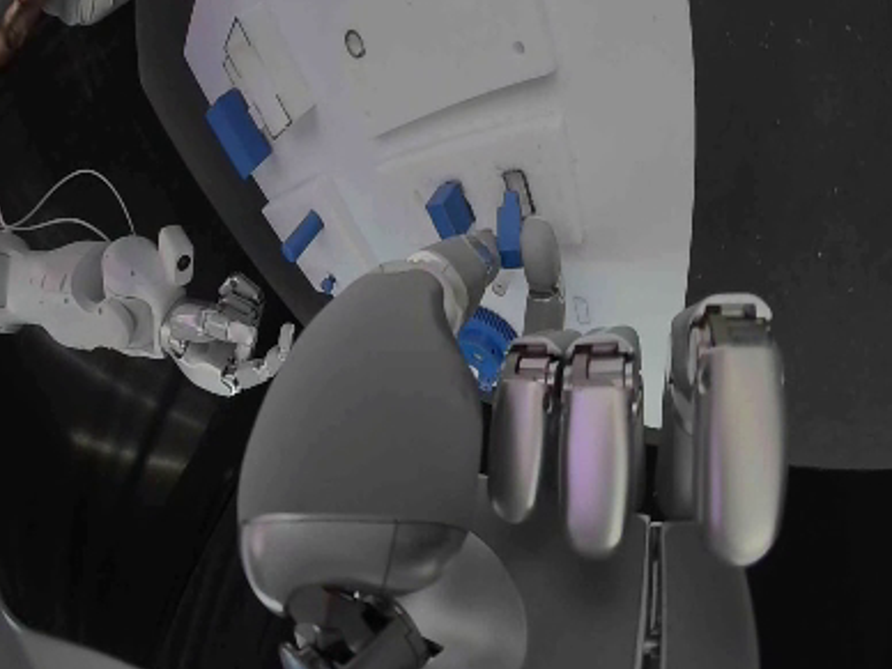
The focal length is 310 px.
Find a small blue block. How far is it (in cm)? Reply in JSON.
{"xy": [449, 208], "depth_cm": 14.8}
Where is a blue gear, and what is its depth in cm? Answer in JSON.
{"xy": [483, 343], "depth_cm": 22.9}
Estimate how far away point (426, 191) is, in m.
0.168
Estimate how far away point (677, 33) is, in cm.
7.7
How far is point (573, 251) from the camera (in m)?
0.157
